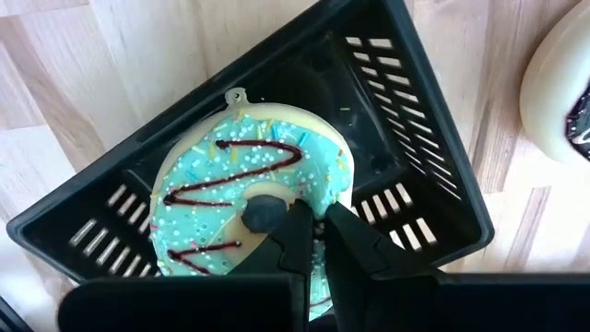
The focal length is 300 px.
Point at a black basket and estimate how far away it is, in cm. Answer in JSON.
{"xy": [341, 65], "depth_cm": 13.2}
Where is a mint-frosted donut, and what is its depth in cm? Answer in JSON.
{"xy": [263, 148], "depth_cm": 9.3}
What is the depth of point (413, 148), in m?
0.127
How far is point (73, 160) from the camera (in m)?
0.155
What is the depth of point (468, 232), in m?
0.114
